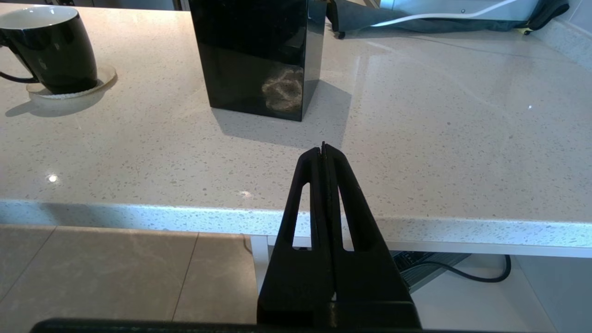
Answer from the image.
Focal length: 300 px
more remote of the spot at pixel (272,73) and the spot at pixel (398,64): The spot at pixel (398,64)
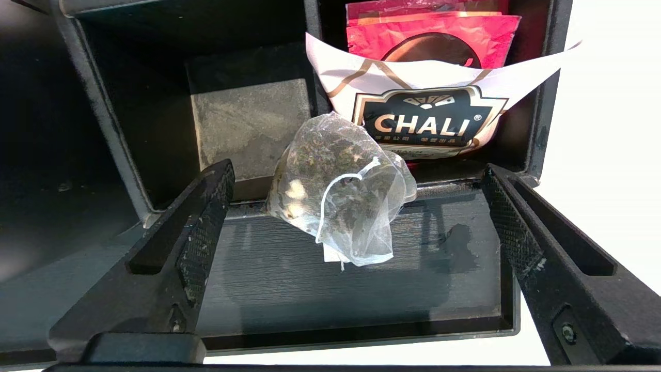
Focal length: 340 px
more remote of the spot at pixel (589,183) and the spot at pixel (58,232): The spot at pixel (589,183)
